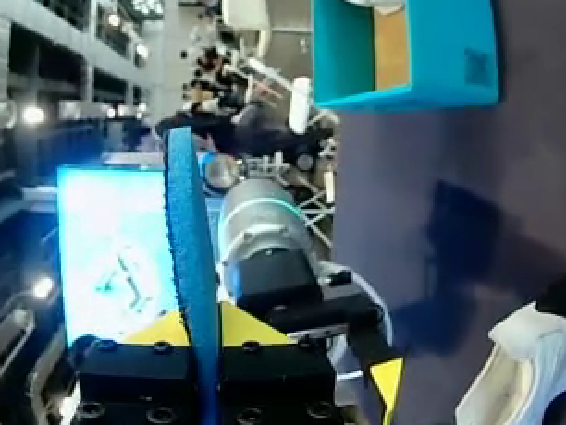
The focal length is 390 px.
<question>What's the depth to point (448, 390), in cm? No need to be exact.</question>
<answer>51 cm</answer>
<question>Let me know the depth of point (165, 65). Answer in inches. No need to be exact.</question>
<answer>258 in</answer>
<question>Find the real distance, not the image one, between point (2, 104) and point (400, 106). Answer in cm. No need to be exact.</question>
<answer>641 cm</answer>
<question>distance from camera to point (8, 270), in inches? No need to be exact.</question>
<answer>210 in</answer>
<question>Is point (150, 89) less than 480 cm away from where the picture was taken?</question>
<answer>no</answer>
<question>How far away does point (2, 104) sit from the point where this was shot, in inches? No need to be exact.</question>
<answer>190 in</answer>
